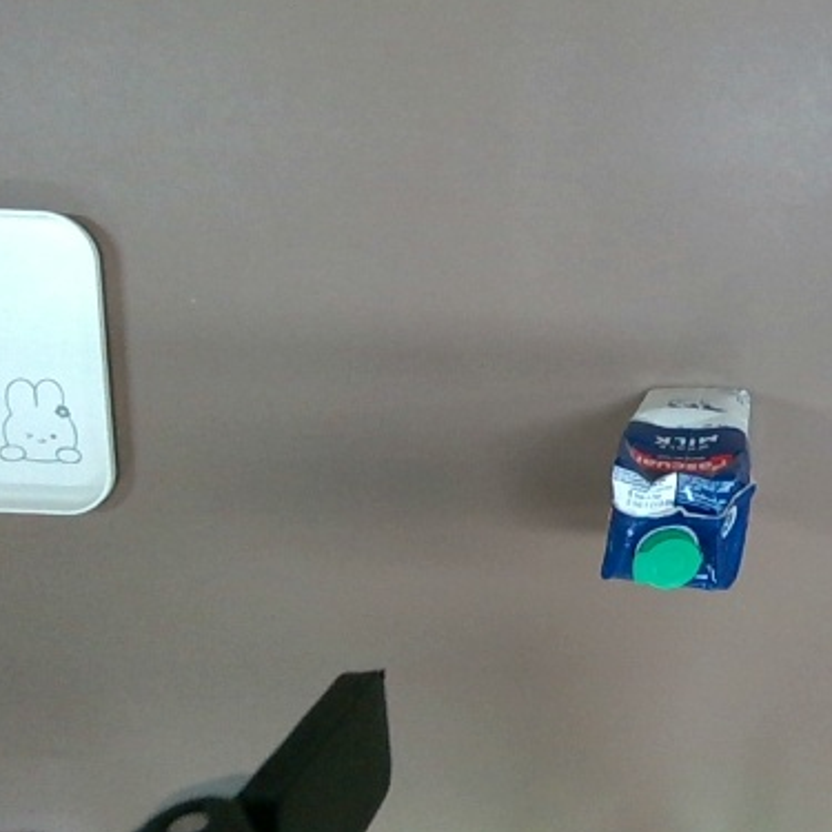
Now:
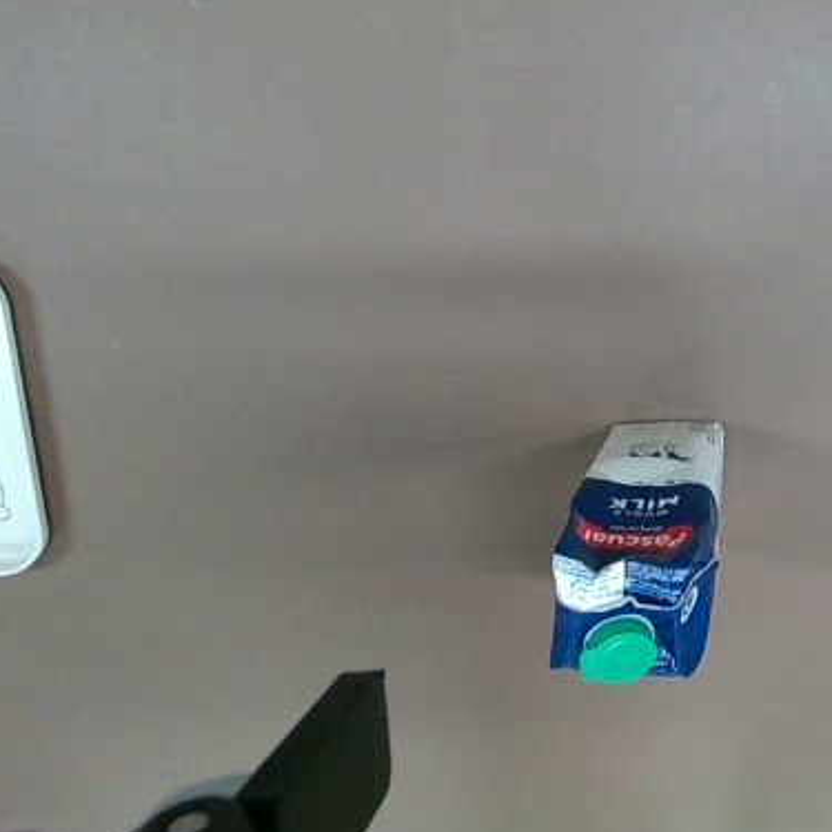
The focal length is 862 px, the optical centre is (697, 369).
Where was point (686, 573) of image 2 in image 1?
[730, 486]
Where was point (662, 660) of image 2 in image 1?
[703, 572]
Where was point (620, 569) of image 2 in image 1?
[672, 480]
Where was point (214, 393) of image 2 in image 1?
[280, 349]
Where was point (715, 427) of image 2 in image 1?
[742, 392]
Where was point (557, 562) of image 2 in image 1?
[617, 474]
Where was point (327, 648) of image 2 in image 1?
[367, 598]
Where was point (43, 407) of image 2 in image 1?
[120, 357]
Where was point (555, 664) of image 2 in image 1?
[606, 574]
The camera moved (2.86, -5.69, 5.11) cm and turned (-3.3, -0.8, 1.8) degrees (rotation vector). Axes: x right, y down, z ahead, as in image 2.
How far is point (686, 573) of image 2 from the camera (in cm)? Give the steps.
Same point in image 1: (730, 486)
Lens distortion: small
Corrected for the turn = (730, 486) rotated by (3.3, 0.8, -1.8) degrees = (745, 435)
Shift in y = 435 - 573 = -138 px
Pixels from centre = 435 - 369 = 66 px
Depth = (focal length × move down - pixels from centre × move ahead) / shift = (862 × (-5.69) - 66 × 5.11) / (-138) = (-4904.78 - 337.26) / (-138) = -5242.04 / (-138) = 38.0 cm
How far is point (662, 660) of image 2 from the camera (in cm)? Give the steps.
Same point in image 1: (703, 572)
Lens distortion: small
Corrected for the turn = (703, 572) rotated by (3.3, 0.8, -1.8) degrees = (720, 520)
Shift in y = 520 - 660 = -140 px
Pixels from centre = 520 - 369 = 151 px
Depth = (focal length × move down - pixels from centre × move ahead) / shift = (862 × (-5.69) - 151 × 5.11) / (-140) = (-4904.78 - 771.61) / (-140) = -5676.39 / (-140) = 40.5 cm
